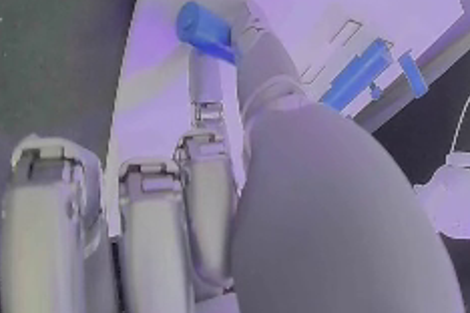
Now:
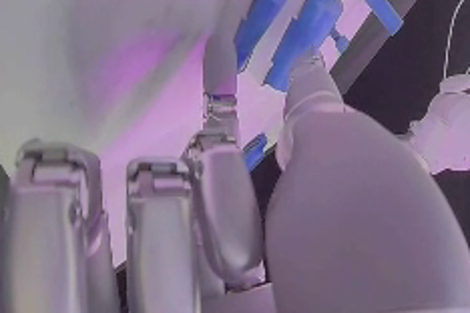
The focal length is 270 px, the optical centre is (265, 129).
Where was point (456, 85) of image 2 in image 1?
[461, 160]
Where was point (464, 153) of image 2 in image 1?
[459, 221]
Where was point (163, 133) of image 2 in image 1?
[231, 113]
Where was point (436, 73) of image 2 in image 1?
[444, 149]
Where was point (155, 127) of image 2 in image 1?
[230, 104]
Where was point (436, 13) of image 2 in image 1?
[451, 96]
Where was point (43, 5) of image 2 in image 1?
out of view
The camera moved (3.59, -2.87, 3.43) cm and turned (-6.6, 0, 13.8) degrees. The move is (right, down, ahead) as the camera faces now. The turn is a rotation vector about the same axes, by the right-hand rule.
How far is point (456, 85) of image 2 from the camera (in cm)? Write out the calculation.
Match in image 1: (461, 160)
Lens distortion: too large to triangulate
Depth by eye ≈ 34.9 cm
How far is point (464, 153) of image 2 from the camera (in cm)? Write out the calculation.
Match in image 1: (459, 221)
Lens distortion: too large to triangulate
Depth by eye ≈ 31.5 cm
